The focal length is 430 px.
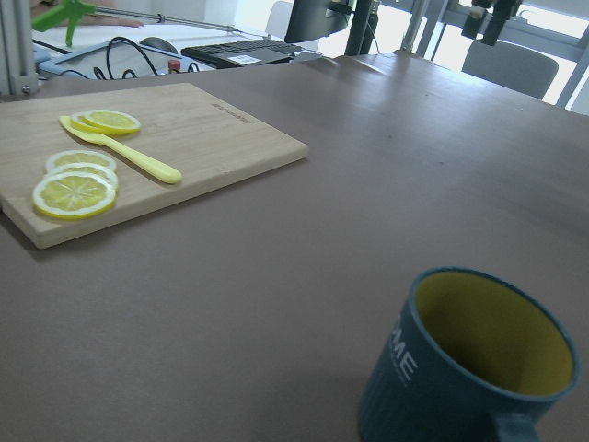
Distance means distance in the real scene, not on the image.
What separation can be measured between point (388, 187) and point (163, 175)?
27.2 cm

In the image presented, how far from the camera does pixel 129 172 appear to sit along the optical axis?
39.7 centimetres

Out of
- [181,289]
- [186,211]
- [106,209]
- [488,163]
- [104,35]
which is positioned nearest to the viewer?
[181,289]

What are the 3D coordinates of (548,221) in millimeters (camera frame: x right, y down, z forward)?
(323, -3, 543)

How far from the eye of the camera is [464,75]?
127.0cm

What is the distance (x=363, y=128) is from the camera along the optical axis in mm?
692

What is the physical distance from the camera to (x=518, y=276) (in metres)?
0.420

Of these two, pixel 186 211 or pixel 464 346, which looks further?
pixel 186 211

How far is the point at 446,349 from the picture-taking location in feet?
0.840

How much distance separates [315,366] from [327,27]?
1058 mm

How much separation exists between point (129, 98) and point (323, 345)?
0.418m

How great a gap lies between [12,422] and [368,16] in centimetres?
121.6

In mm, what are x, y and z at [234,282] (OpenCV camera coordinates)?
(-47, 45, 329)

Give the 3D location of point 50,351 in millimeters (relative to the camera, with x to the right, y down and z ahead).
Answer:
(-142, 74, 248)

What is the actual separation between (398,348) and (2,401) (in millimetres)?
204

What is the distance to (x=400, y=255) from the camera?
408 millimetres

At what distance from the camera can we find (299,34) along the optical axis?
101.1 cm

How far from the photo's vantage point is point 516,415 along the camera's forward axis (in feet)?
0.560

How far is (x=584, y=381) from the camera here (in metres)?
0.319

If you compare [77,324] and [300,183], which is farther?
[300,183]

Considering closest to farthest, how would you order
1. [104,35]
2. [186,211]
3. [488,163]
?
[186,211]
[488,163]
[104,35]

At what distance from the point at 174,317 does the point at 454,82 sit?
1090 mm

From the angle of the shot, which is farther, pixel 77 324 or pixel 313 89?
pixel 313 89
